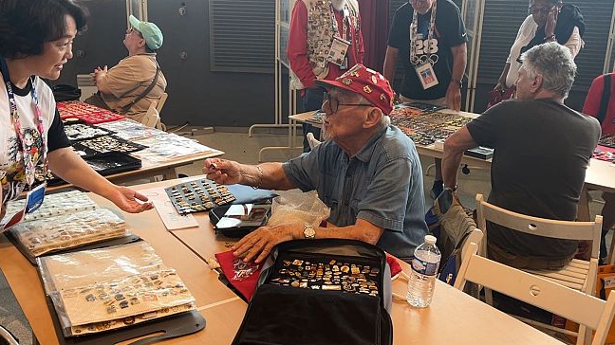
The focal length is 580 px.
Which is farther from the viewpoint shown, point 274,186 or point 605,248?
point 605,248

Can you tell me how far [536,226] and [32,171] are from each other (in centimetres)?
181

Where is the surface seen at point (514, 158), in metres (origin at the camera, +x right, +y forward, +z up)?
(0.90, 2.51, 0.06)

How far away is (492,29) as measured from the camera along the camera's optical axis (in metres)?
5.80

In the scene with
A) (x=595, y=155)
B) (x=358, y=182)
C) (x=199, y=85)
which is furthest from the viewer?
(x=199, y=85)

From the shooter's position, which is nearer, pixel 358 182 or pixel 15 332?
pixel 358 182

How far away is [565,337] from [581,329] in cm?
104

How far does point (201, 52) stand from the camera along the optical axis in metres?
6.43

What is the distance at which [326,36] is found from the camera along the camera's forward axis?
4282 mm

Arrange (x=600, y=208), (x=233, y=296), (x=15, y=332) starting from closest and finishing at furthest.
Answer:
(x=233, y=296), (x=15, y=332), (x=600, y=208)

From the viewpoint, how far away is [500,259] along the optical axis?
8.35 ft

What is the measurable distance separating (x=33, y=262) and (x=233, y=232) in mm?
596

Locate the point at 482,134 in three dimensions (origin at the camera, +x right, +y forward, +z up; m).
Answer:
(0.80, 2.65, 0.18)

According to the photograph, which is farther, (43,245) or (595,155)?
(595,155)

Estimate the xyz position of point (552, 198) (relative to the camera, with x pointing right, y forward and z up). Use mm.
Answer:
(1053, 2482, -112)

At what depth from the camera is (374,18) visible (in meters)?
6.00

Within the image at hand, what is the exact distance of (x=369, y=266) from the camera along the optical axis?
5.16 feet

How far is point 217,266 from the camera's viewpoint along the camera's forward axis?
1699mm

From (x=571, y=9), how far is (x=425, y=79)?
44.1 inches

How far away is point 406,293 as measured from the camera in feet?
5.15

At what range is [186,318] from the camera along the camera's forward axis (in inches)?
55.3

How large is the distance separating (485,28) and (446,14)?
5.91 ft

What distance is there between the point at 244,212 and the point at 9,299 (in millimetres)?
1679
